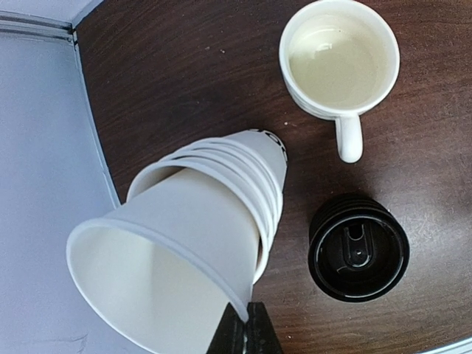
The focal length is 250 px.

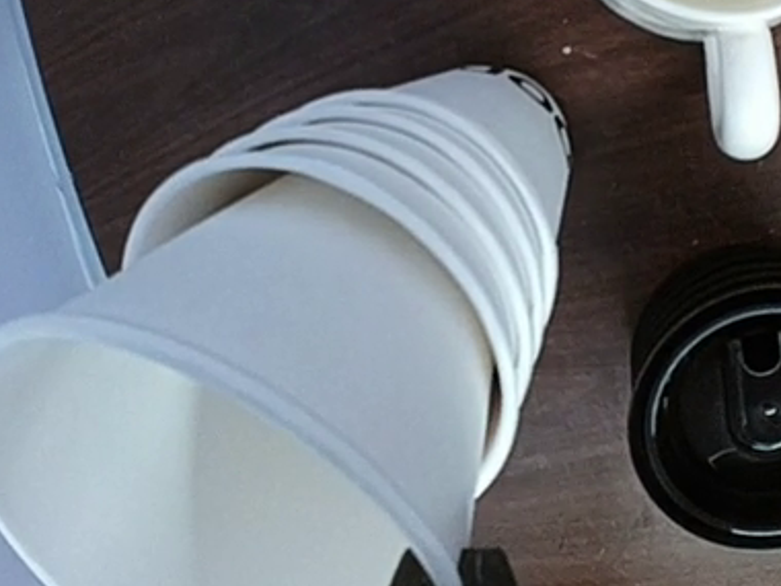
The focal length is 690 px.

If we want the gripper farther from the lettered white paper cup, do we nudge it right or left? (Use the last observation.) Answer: right
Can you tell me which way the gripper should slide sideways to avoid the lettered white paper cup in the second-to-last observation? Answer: right
